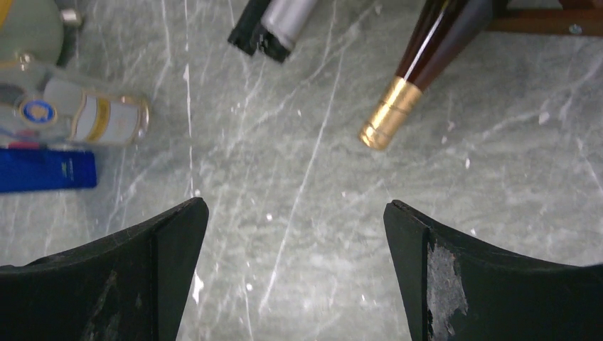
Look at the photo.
the brown bottle seen at [453, 19] offset left or right (inches):
4.6 to the right
L/R of the gold cap seen at [402, 94] w.r.t. gripper:
right
the brown bottle seen at [453, 19] camera range (inches):
9.1
